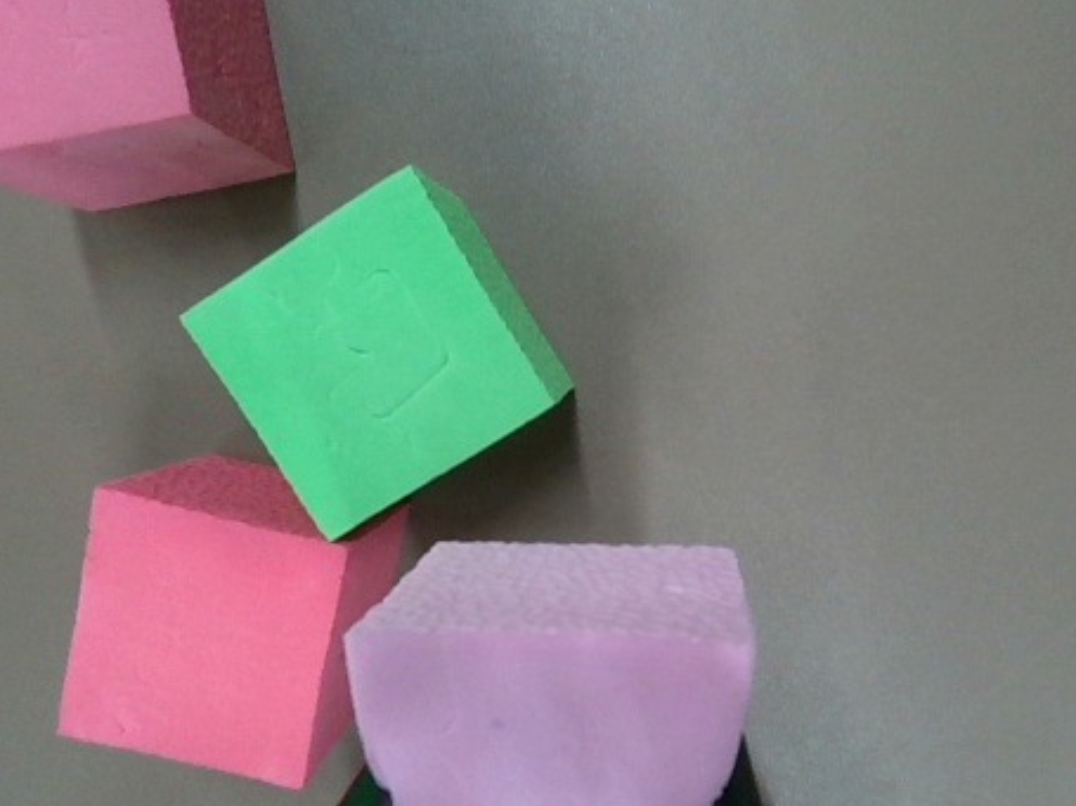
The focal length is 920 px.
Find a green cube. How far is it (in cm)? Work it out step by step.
Position in the image: (377, 351)
Opposite edges: (303, 234), (456, 464)
Size in pixels = sqrt((456 - 303)**2 + (464 - 234)**2) = 276 px
True size ~ 5.9 cm
Depth = focal length * true size / size in pixels = 920 * 5.9 / 276 = 19.7 cm
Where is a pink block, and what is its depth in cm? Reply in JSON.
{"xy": [552, 767], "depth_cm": 13.4}
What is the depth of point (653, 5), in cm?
24.6
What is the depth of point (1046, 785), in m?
0.277
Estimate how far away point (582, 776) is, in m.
0.134
